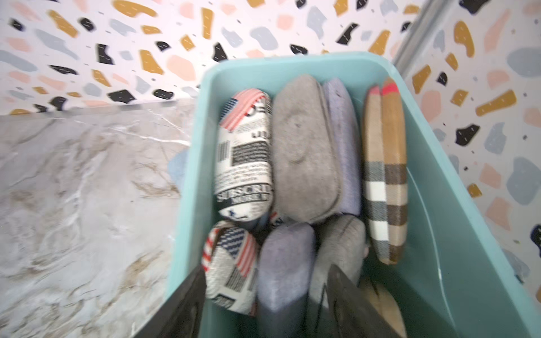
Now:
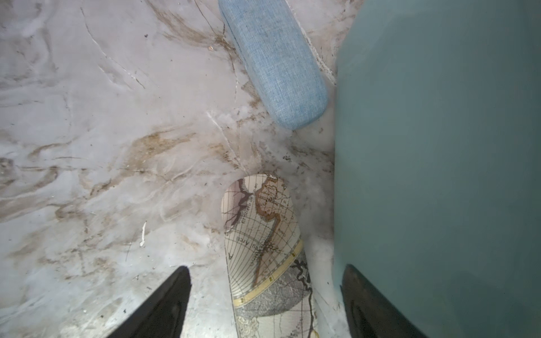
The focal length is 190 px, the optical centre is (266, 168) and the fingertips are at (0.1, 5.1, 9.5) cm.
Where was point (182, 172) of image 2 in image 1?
[155, 279]
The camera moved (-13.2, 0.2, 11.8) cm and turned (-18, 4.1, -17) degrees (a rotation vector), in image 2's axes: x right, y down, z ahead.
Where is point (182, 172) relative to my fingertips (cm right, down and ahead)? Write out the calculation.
Same point in image 1: (155, 279)
Lens distortion: small
Corrected for the turn = (155, 279) rotated by (18, -4.1, 17) degrees = (130, 178)
Disparity in x = 130 - 182 = -52 px
Pixels from centre = 130 - 266 = -136 px
Depth = (focal length × move right - pixels from centre × move ahead) / disparity = (190 × (-13.2) - (-136) × 11.8) / (-52) = (-2508 - (-1604.8)) / (-52) = -903.2 / (-52) = 17.4 cm
Right of the camera = (x - centre x) × depth / focal length = (182 - 266) × 17.4 / 190 = -7.7 cm
Down from the camera = (y - centre y) × depth / focal length = (172 - 168) × 17.4 / 190 = 0.4 cm
Offset = (right, down, depth) - fingertips = (-7.7, 0.4, 17.4) - (0.1, 5.1, 9.5) = (-7.8, -4.7, 7.9) cm
Between the fingers? no
